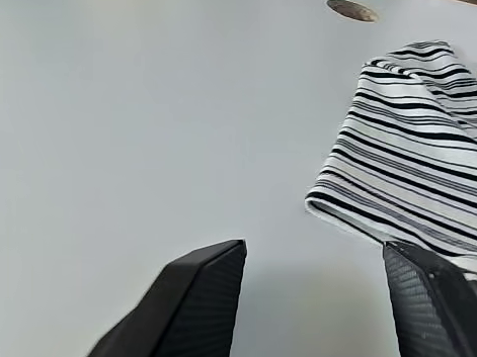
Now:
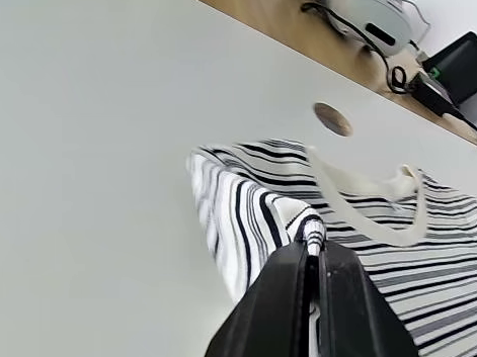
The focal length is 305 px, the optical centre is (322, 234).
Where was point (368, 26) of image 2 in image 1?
out of view
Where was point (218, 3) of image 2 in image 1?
out of view
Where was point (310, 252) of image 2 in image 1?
moved
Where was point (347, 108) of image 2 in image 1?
[370, 1]
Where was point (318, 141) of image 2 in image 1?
[336, 27]
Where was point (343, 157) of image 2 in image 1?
[370, 38]
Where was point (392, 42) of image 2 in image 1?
out of view
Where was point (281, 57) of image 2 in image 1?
out of view
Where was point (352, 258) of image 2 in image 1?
on the gripper
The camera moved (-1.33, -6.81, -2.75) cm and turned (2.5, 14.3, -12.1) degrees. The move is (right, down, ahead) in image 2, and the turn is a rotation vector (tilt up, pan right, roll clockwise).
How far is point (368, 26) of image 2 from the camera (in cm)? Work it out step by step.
Same point in image 1: out of view, so can't triangulate
Depth: about 49.6 cm
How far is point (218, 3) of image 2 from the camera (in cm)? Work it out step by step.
Same point in image 1: out of view, so can't triangulate
Depth: about 32.8 cm
